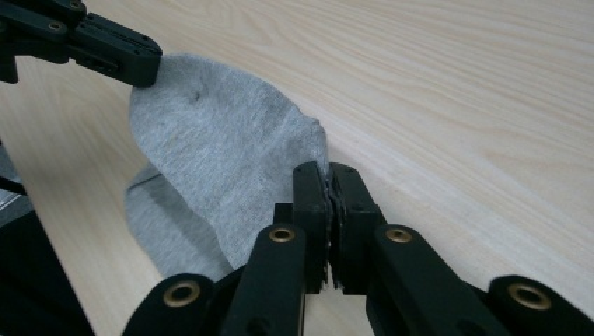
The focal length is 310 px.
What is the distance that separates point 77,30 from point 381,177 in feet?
0.617

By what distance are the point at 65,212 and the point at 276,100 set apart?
194 mm

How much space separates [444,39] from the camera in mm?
245

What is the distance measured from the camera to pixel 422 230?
17.7 cm

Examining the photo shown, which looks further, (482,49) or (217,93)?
(482,49)

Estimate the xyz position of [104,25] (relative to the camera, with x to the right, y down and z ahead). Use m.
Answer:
(-0.104, -0.078, 0.164)

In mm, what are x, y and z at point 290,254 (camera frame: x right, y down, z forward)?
(-1, 18, 65)

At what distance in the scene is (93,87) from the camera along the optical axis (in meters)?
0.299

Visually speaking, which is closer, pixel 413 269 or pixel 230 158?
pixel 413 269

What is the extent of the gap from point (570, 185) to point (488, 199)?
0.046 m

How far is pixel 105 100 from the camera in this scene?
0.285 m

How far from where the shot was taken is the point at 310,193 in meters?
0.087

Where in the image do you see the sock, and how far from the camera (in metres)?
(224, 161), 0.170 metres

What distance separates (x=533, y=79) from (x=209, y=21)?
294mm

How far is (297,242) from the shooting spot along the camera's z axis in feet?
0.224

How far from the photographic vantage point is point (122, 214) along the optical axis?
220mm

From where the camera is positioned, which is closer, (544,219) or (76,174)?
(544,219)

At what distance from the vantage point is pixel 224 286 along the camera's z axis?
6.3 centimetres
